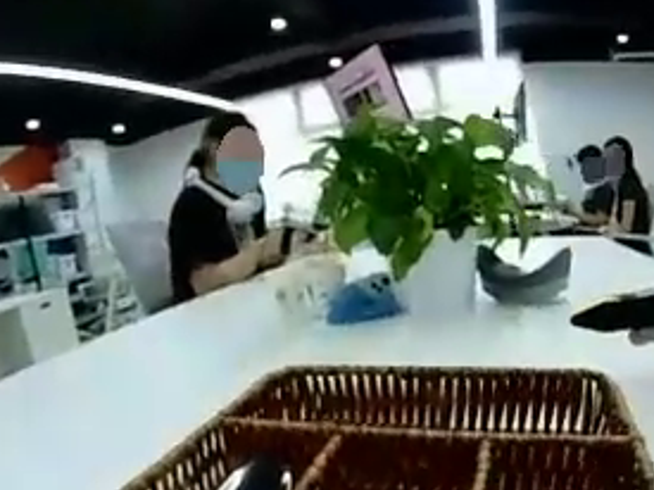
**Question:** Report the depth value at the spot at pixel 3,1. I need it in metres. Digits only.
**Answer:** 2.30

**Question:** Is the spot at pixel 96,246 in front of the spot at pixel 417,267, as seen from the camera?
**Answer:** nope

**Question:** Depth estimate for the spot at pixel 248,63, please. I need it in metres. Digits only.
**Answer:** 4.36

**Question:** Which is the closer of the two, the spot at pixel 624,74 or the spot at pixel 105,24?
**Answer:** spot at pixel 105,24

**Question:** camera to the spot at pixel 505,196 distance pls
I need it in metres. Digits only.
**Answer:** 0.70

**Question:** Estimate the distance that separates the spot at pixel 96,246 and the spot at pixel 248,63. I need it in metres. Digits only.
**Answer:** 2.24

